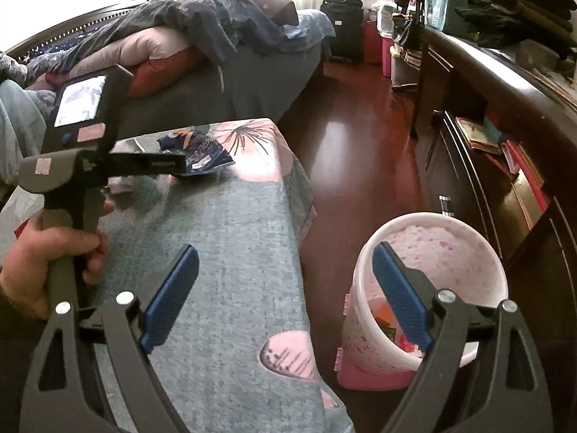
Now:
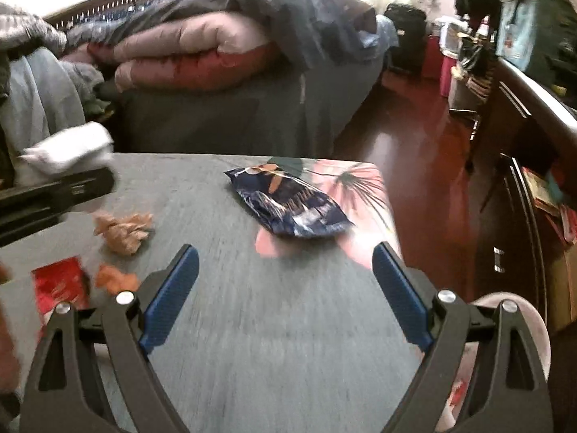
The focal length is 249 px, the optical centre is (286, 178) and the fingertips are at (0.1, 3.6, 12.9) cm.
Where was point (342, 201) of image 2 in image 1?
[234, 144]
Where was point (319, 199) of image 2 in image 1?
[213, 146]
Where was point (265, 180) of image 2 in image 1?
[181, 140]
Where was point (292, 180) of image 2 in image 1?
[196, 136]
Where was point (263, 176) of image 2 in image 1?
[179, 137]
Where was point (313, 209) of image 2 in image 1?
[208, 154]
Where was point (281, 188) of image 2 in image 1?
[190, 144]
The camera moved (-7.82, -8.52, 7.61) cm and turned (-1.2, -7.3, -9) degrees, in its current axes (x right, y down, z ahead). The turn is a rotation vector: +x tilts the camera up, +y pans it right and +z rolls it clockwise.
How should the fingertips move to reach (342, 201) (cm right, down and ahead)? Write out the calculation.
In image 1: (234, 144)
Lens distortion: small
With the camera's turn undone = (234, 144) rotated by (1.2, 7.3, 9) degrees = (272, 134)
Shift in x = 272 − 342 = -70 px
Pixels from centre = 272 − 286 = -14 px
Depth = (focal length × move right − pixels from centre × move ahead) / shift = (249 × (-7.82) − (-14) × 7.61) / (-70) = (-1947.18 − (-106.54)) / (-70) = -1840.64 / (-70) = 26.3 cm
Right of the camera = (x − centre x) × depth / focal length = (342 − 286) × 26.3 / 249 = 5.9 cm
Down from the camera = (y − centre y) × depth / focal length = (201 − 178) × 26.3 / 249 = 2.4 cm
Offset = (right, down, depth) − fingertips = (5.9, 2.4, 26.3) − (0.1, 3.6, 12.9) = (5.8, -1.2, 13.4) cm
Between the fingers? no
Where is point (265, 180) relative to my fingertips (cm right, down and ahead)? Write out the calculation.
In image 1: (181, 140)
Lens distortion: too large to triangulate
Estimated depth ≈ 26.0 cm
Right of the camera = (x − centre x) × depth / focal length = (265 − 286) × 26.0 / 249 = -2.2 cm
Down from the camera = (y − centre y) × depth / focal length = (180 − 178) × 26.0 / 249 = 0.2 cm
Offset = (right, down, depth) − fingertips = (-2.2, 0.2, 26.0) − (0.1, 3.6, 12.9) = (-2.3, -3.4, 13.1) cm
Between the fingers? no
